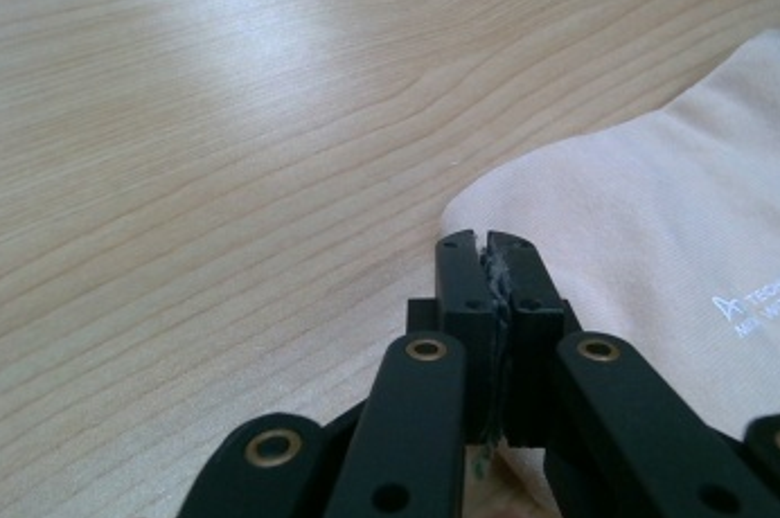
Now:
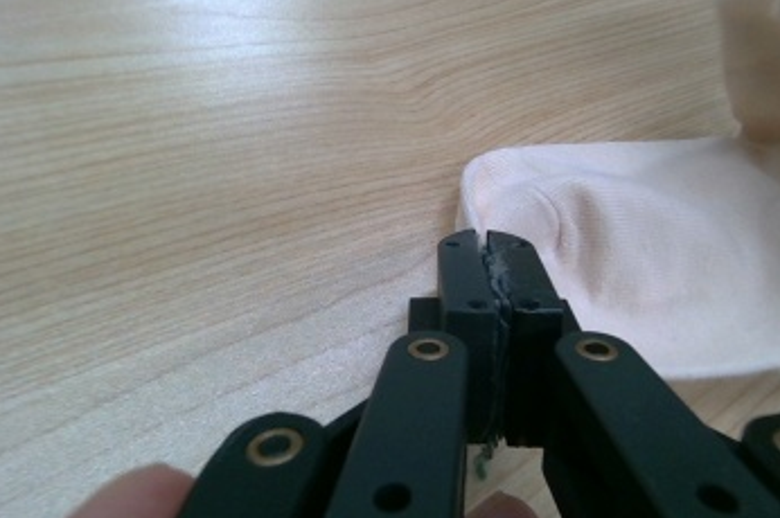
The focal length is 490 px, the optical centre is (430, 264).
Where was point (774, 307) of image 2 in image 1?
[711, 90]
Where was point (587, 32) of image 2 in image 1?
out of view
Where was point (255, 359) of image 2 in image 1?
[293, 149]
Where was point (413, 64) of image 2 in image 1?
out of view
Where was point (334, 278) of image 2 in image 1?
[344, 100]
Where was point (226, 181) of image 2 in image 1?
[261, 52]
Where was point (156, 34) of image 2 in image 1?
out of view
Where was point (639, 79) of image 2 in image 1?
out of view
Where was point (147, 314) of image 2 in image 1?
[217, 131]
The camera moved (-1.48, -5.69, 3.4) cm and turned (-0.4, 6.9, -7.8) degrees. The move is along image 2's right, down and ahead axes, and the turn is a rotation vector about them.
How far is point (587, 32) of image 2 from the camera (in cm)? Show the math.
Match in image 1: out of view, so can't triangulate
Depth by eye ≈ 17.4 cm
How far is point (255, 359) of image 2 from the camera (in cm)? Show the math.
Match in image 1: (293, 149)
Lens distortion: small
Without the rotation = (293, 149) rotated by (0.4, -6.9, 7.8) degrees = (245, 118)
Disparity in y = 118 - 359 = -241 px
Pixels from centre = 118 - 264 = -146 px
Depth = (focal length * move down - pixels from centre * move ahead) / disparity = (490 * (-5.69) - (-146) * 3.4) / (-241) = (-2788.1 - (-496.4)) / (-241) = -2291.7 / (-241) = 9.5 cm
